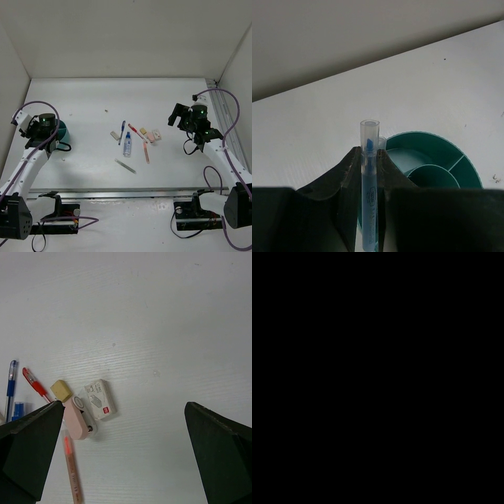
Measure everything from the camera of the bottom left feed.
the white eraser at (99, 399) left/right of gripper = left
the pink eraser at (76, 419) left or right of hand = left
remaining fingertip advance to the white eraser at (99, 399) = 0.09 metres
